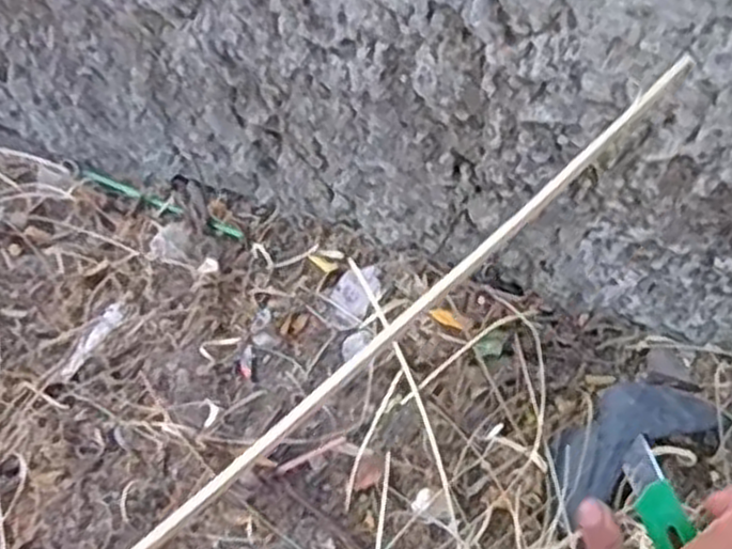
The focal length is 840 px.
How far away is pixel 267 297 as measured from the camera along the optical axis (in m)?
1.020

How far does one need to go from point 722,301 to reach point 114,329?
0.706 metres

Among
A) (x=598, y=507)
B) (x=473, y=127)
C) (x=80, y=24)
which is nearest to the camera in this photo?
(x=598, y=507)

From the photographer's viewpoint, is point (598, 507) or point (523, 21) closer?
point (598, 507)

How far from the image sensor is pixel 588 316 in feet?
3.103

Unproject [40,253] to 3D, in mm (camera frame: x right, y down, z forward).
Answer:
(-403, -21, 1124)

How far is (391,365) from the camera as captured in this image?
94.9cm

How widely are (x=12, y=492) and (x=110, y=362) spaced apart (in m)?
0.175

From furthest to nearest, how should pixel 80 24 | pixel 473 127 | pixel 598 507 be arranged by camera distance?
1. pixel 80 24
2. pixel 473 127
3. pixel 598 507

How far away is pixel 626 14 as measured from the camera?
2.203 feet

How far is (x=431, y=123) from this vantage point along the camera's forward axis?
86.1 centimetres

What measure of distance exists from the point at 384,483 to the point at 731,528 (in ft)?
1.819

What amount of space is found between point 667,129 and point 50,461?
2.420 ft

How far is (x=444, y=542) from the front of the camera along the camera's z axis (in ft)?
2.866

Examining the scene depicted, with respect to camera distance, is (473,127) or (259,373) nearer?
(473,127)

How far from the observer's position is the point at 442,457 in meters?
0.908

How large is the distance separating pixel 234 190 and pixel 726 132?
599 millimetres

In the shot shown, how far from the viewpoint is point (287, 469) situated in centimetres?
93.4

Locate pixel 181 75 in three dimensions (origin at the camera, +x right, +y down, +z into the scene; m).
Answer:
(-0.196, -0.213, 0.973)

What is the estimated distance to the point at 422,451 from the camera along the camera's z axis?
91.1 cm

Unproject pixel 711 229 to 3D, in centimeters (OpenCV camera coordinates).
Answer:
(33.9, -4.4, 80.2)

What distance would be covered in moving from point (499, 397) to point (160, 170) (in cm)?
52.3

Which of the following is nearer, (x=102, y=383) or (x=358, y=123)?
(x=358, y=123)
